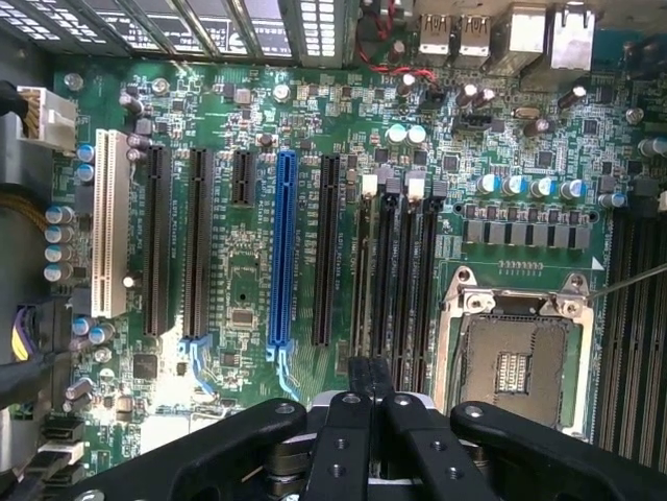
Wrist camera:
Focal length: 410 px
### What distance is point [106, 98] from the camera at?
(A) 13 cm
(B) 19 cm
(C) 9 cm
(B)

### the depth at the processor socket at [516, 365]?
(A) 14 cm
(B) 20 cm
(B)

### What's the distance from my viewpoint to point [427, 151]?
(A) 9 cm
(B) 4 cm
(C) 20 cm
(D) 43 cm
(C)

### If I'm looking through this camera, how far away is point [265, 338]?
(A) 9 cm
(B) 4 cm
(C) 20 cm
(C)

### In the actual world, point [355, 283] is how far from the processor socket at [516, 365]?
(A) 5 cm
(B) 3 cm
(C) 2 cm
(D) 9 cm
(D)

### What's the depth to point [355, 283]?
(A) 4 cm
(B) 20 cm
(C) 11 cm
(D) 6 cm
(B)

